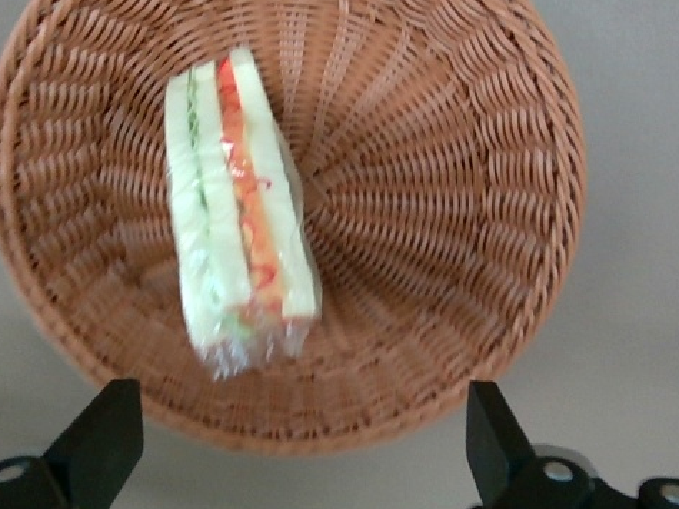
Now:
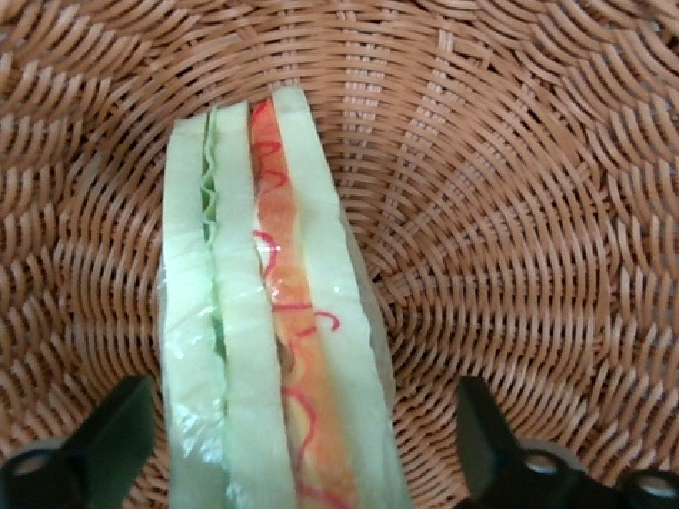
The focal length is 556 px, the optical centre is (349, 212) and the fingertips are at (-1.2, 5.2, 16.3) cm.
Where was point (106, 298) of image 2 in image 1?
[137, 204]
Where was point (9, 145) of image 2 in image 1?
[65, 103]
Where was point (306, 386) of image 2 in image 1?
[252, 215]
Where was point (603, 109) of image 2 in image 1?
[454, 43]
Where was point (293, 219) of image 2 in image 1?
[242, 128]
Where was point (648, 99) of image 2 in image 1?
[474, 33]
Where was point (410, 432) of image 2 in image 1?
[353, 280]
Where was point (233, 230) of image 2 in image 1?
[208, 139]
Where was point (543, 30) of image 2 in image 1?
out of view
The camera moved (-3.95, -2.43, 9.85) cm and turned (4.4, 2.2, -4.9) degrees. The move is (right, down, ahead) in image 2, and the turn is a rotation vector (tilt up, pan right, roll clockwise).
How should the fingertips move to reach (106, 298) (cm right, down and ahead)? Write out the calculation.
Match in image 1: (137, 204)
Lens distortion: small
Corrected for the turn = (137, 204) rotated by (-4.4, -2.2, 4.9) degrees = (112, 228)
Disparity in y = 228 - 298 = -70 px
Pixels from centre = 228 - 212 = 16 px
Depth = (focal length * move down - pixels from centre * move ahead) / disparity = (556 * (-2.43) - 16 * 9.85) / (-70) = (-1351.08 - 157.6) / (-70) = -1508.68 / (-70) = 21.6 cm
Right of the camera = (x - centre x) * depth / focal length = (106 - 349) * 21.6 / 556 = -9.4 cm
Down from the camera = (y - centre y) * depth / focal length = (298 - 212) * 21.6 / 556 = 3.3 cm
Offset = (right, down, depth) - fingertips = (-9.4, 3.3, 21.6) - (-1.2, 5.2, 16.3) = (-8.2, -1.9, 5.3) cm
Between the fingers? no
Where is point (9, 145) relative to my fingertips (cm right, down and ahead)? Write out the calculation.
Match in image 1: (65, 103)
Lens distortion: small
Corrected for the turn = (65, 103) rotated by (-4.4, -2.2, 4.9) degrees = (50, 120)
Disparity in x = 50 - 9 = 41 px
Pixels from centre = 50 - 349 = -299 px
Depth = (focal length * move right - pixels from centre * move ahead) / disparity = (556 * (-3.95) - (-299) * 9.85) / 41 = (-2196.2 - (-2945.15)) / 41 = 748.95 / 41 = 18.3 cm
Right of the camera = (x - centre x) * depth / focal length = (9 - 349) * 18.3 / 556 = -11.2 cm
Down from the camera = (y - centre y) * depth / focal length = (145 - 212) * 18.3 / 556 = -2.2 cm
Offset = (right, down, depth) - fingertips = (-11.2, -2.2, 18.3) - (-1.2, 5.2, 16.3) = (-10.0, -7.4, 2.0) cm
Between the fingers? no
